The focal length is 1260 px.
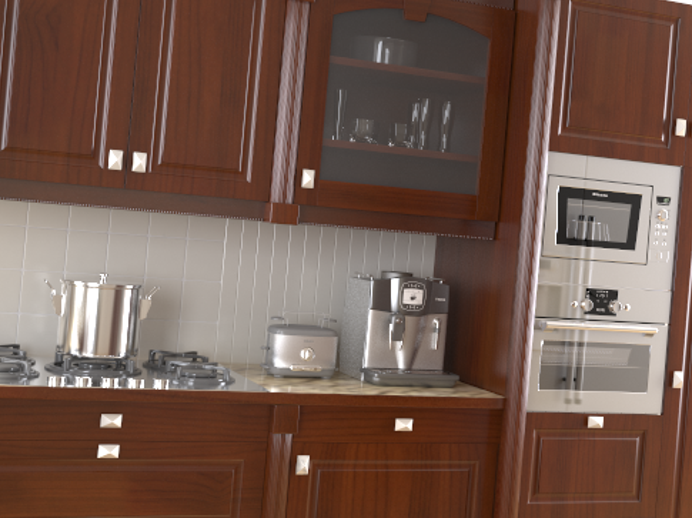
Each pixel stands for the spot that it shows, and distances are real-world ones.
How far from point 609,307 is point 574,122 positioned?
0.57 meters

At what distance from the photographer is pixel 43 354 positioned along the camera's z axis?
12.3ft

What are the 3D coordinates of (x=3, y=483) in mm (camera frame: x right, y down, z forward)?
(-827, 543, 3171)

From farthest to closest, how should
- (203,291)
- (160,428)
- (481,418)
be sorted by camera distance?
(203,291)
(481,418)
(160,428)

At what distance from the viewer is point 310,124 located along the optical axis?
11.5 feet

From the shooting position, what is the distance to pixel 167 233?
386 centimetres

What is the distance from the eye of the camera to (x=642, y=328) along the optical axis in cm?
375

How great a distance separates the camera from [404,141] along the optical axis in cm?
361

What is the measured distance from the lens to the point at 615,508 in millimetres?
3769

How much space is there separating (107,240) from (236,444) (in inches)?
31.9

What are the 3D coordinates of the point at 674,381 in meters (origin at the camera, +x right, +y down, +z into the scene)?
(1.00, 0.38, 3.80)

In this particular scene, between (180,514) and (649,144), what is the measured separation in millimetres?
1727

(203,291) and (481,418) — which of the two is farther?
(203,291)

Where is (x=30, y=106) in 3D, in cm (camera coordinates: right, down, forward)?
(-79, -39, 326)

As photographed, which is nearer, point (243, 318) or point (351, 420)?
point (351, 420)

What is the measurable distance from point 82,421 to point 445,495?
40.7 inches

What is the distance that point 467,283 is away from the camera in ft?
12.8

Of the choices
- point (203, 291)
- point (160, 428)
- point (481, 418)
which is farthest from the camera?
point (203, 291)

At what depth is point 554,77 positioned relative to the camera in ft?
11.7

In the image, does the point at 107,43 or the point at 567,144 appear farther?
the point at 567,144

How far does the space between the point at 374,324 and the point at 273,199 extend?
51 centimetres

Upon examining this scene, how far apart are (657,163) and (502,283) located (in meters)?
0.61

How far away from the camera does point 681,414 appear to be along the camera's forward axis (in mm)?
3838
